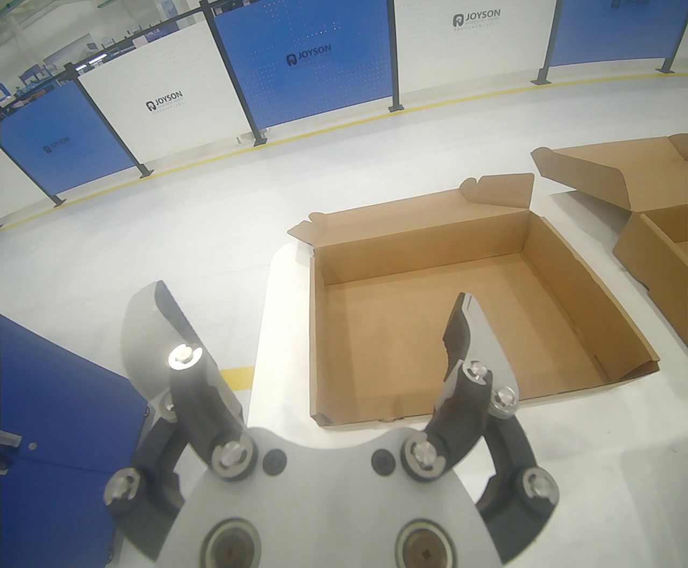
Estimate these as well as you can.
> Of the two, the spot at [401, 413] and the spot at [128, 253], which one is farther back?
the spot at [128, 253]
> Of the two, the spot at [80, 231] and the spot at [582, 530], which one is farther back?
the spot at [80, 231]
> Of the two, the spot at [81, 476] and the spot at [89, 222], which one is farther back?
the spot at [89, 222]
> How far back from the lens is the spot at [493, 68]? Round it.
247 centimetres
